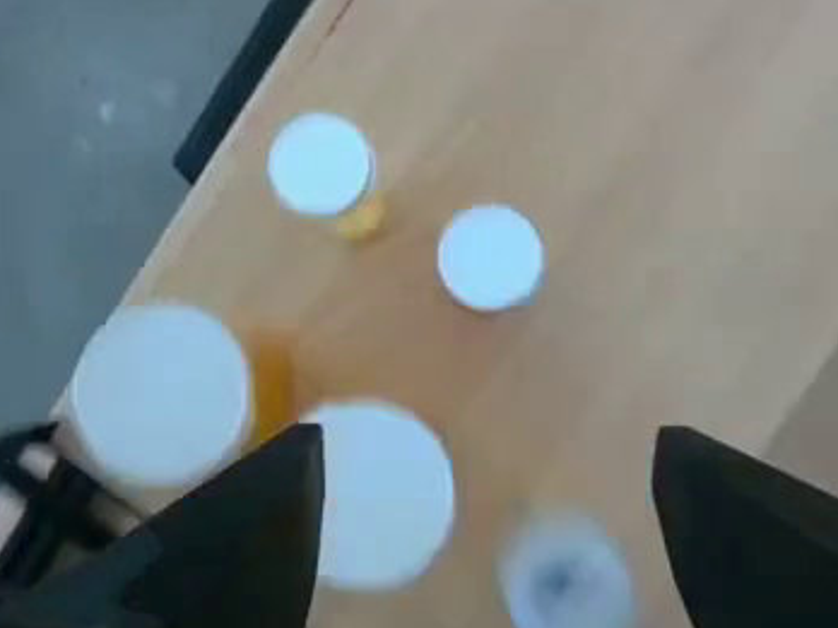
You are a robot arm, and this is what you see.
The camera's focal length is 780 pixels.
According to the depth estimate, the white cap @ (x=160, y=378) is 19.3 cm from the camera.
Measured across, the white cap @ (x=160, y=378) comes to 4.5 cm.
